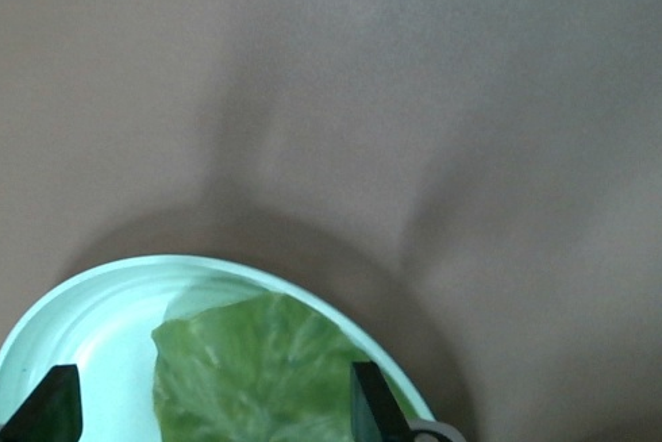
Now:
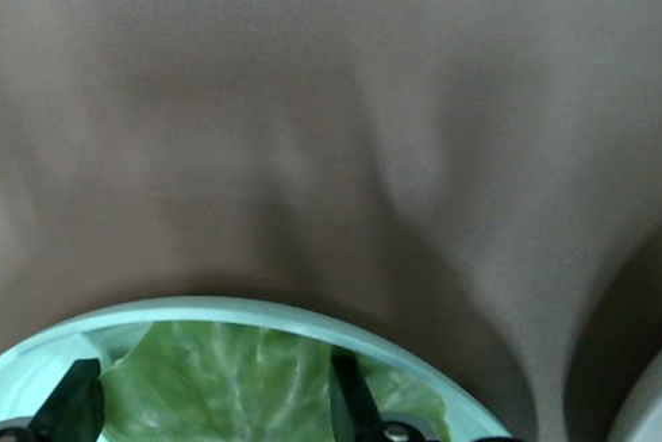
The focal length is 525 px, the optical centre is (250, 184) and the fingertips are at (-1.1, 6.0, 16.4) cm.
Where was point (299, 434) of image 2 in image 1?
[313, 426]
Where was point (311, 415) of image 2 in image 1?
[328, 414]
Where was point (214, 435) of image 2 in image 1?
[252, 396]
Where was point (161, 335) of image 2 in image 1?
[259, 306]
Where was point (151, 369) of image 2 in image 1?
[242, 323]
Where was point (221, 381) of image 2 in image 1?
[281, 361]
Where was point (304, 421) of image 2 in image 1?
[321, 416]
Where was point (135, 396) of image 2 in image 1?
[218, 335]
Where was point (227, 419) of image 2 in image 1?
[268, 391]
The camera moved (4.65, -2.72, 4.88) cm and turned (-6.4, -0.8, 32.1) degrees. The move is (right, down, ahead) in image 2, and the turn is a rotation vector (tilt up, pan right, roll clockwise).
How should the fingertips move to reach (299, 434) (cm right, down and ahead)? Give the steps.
In image 1: (313, 426)
Lens distortion: small
Corrected for the turn = (313, 426) rotated by (6.4, 0.8, -32.1) degrees = (417, 293)
Shift in y = 293 - 434 = -141 px
Pixels from centre = 293 - 184 = 109 px
Depth = (focal length * move down - pixels from centre * move ahead) / shift = (525 * (-2.72) - 109 * 4.88) / (-141) = (-1428 - 531.92) / (-141) = -1959.92 / (-141) = 13.9 cm
Right of the camera = (x - centre x) * depth / focal length = (299 - 250) * 13.9 / 525 = 1.3 cm
Down from the camera = (y - centre y) * depth / focal length = (434 - 184) * 13.9 / 525 = 6.6 cm
Offset = (right, down, depth) - fingertips = (1.3, 6.6, 13.9) - (-1.1, 6.0, 16.4) = (2.4, 0.6, -2.5) cm
Between the fingers? maybe
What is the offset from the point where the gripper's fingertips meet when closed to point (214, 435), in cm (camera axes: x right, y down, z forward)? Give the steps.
In image 1: (252, 396)
Lens distortion: small
Corrected for the turn = (252, 396) rotated by (6.4, 0.8, -32.1) degrees = (352, 300)
Shift in x = 352 - 214 = 138 px
Pixels from centre = 352 - 250 = 102 px
Depth = (focal length * move right - pixels from centre * move ahead) / shift = (525 * 4.65 - 102 * 4.88) / 138 = (2441.25 - 497.76) / 138 = 1943.49 / 138 = 14.1 cm
Right of the camera = (x - centre x) * depth / focal length = (214 - 250) * 14.1 / 525 = -1.0 cm
Down from the camera = (y - centre y) * depth / focal length = (435 - 184) * 14.1 / 525 = 6.7 cm
Offset = (right, down, depth) - fingertips = (-1.0, 6.7, 14.1) - (-1.1, 6.0, 16.4) = (0.1, 0.7, -2.3) cm
Between the fingers? yes
